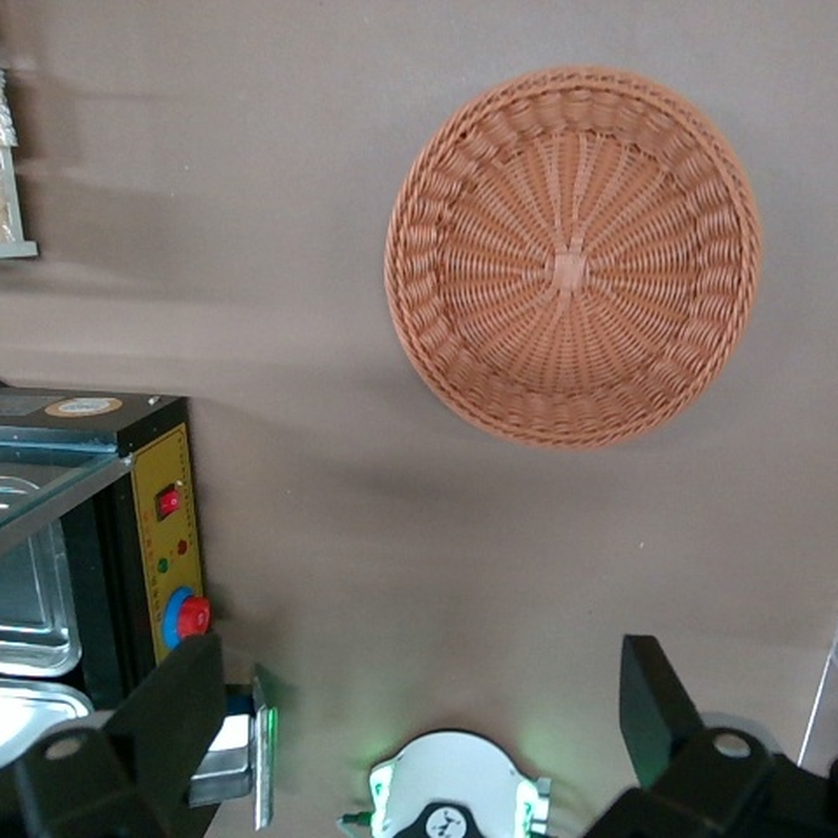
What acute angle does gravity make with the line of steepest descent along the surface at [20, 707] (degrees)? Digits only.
90

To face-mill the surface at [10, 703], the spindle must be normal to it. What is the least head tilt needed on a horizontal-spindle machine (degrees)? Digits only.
90

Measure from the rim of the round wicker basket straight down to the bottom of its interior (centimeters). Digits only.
5.0

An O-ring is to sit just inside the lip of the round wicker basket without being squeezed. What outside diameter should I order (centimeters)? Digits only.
27.4

